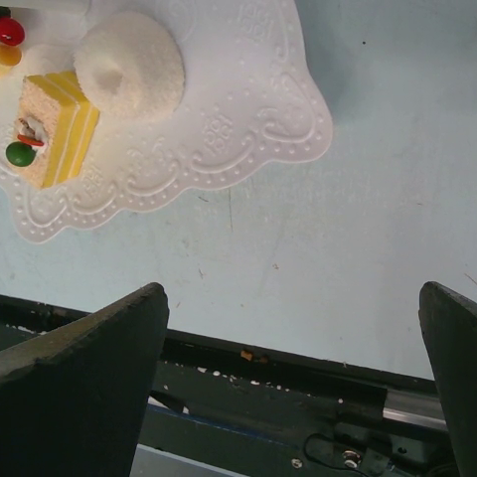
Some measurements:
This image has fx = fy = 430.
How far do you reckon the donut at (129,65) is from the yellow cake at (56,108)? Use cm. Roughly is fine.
5
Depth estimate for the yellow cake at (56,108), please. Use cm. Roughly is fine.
23
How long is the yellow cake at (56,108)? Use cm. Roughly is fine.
7
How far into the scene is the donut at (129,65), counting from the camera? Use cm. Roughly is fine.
21
